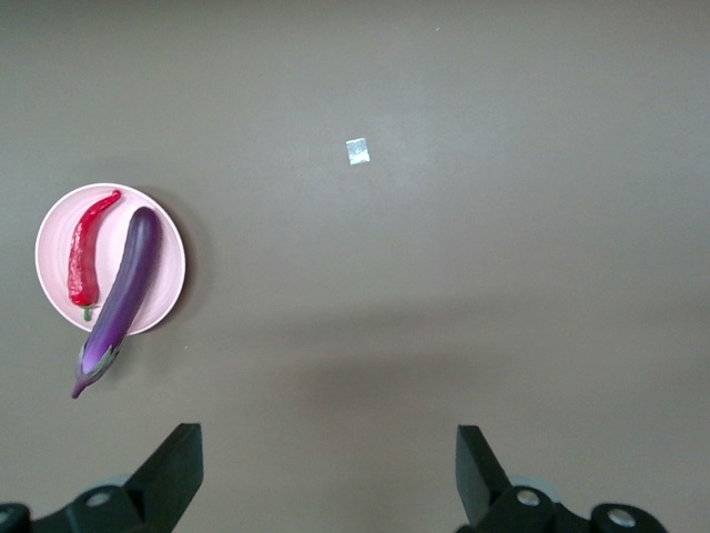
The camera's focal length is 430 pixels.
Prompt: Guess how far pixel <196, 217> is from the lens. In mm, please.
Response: 562 millimetres

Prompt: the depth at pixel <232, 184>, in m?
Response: 0.553 metres

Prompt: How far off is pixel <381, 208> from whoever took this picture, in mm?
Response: 547 millimetres

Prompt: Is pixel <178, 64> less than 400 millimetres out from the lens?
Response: no

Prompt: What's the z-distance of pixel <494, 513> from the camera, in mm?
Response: 100 millimetres

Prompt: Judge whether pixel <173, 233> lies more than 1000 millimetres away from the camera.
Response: no

